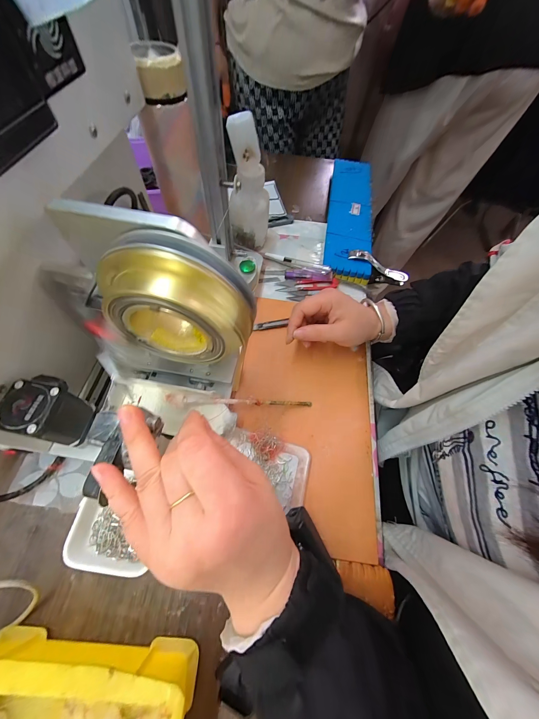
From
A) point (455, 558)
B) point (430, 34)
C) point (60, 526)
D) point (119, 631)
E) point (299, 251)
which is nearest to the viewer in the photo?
point (455, 558)

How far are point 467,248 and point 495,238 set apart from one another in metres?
0.167

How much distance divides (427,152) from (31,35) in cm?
95.1

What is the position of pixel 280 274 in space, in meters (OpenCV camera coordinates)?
(0.019, -0.145, 0.434)

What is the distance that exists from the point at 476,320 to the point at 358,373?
0.513ft

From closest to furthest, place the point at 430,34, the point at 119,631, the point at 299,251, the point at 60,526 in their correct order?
the point at 119,631
the point at 60,526
the point at 299,251
the point at 430,34

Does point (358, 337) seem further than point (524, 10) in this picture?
No

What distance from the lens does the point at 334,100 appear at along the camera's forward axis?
0.672 meters

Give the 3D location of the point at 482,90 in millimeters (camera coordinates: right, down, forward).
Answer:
(507, -641, 606)

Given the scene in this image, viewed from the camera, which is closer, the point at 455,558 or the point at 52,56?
the point at 52,56

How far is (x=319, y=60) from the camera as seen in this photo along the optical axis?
1.789 feet

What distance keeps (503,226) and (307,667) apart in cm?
224.7

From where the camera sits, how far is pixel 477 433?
23.0 centimetres

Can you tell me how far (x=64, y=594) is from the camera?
238 mm

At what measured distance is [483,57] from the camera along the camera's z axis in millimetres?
585

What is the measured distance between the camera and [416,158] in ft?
2.511

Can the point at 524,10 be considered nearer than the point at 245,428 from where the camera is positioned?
No

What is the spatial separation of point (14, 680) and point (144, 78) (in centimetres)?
50.0

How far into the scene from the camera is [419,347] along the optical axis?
35.4 cm

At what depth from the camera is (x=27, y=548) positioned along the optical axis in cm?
24.5

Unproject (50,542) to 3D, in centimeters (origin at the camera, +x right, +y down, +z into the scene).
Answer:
(-21.5, 18.0, 24.9)

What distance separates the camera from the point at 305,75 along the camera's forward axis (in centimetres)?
56.3

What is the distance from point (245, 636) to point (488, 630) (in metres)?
0.158
